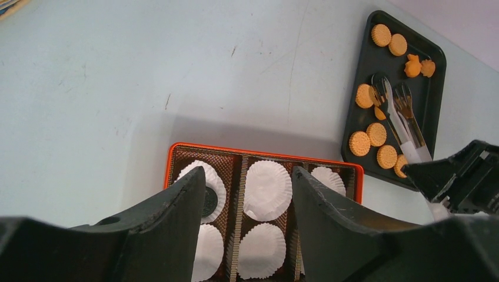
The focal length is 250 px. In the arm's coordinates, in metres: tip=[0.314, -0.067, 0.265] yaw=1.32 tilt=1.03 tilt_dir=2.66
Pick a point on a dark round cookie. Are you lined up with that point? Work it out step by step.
Dark round cookie: pixel (210, 208)
Spot straight below the gripper: (190, 170)
Gap right in the image ~ 0.028 m
Gap up in the image ~ -0.056 m
Image right, in the arm's axes = (cos(yaw), sin(yaw)) = (cos(1.32), sin(1.32)) = (0.248, 0.969)
Image up, in the arm's axes = (-sin(yaw), cos(yaw)) = (-0.969, 0.248)
Move = gap right * image right + gap up * image up = 0.028 * (0.248, 0.969) + (-0.056) * (-0.969, 0.248) = (0.061, 0.013) m
Goal = tip + move = (0.314, -0.067) + (0.061, 0.013) = (0.375, -0.054) m
Distance to move = sqrt(0.061**2 + 0.013**2) = 0.062 m
Lined up (within 0.02 m)? 0.062 >= 0.02, so no
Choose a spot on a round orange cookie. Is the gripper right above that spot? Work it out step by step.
Round orange cookie: pixel (359, 143)
Spot straight below the gripper: (190, 170)
Gap right in the image ~ 0.317 m
Gap up in the image ~ 0.049 m
Image right, in the arm's axes = (cos(yaw), sin(yaw)) = (cos(1.32), sin(1.32)) = (0.248, 0.969)
Image up, in the arm's axes = (-sin(yaw), cos(yaw)) = (-0.969, 0.248)
Move = gap right * image right + gap up * image up = 0.317 * (0.248, 0.969) + 0.049 * (-0.969, 0.248) = (0.031, 0.319) m
Goal = tip + move = (0.314, -0.067) + (0.031, 0.319) = (0.345, 0.252) m
Distance to move = sqrt(0.031**2 + 0.319**2) = 0.321 m
Lined up (within 0.02 m)? 0.321 >= 0.02, so no
